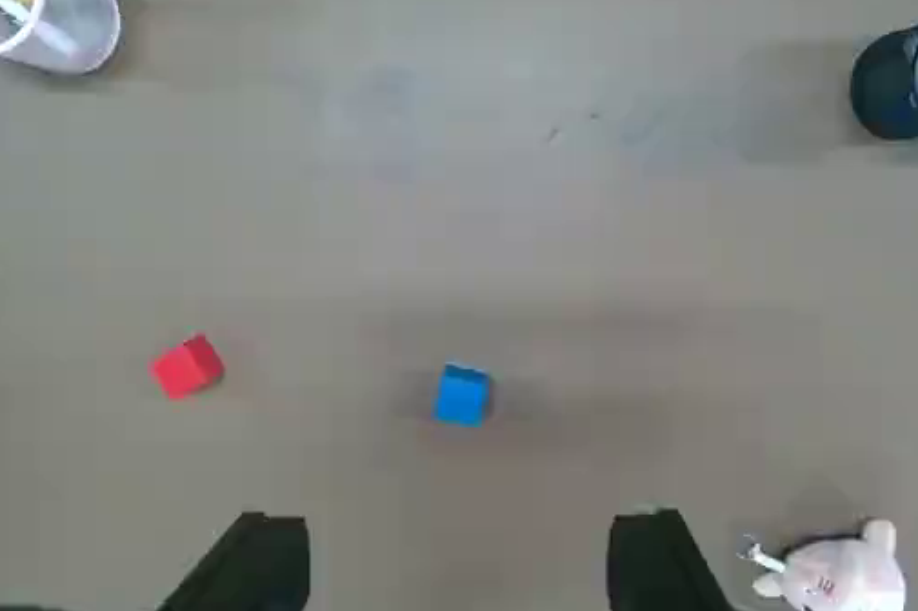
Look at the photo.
Moving a pointer leftward across the image, is the blue block at <464, 388> reached after the red block at <189, 368>?
no
If the red block at <189, 368> rolls and bumps the blue block at <464, 388>, does the blue block at <464, 388> get pushed left or right as the camera sees it?
right
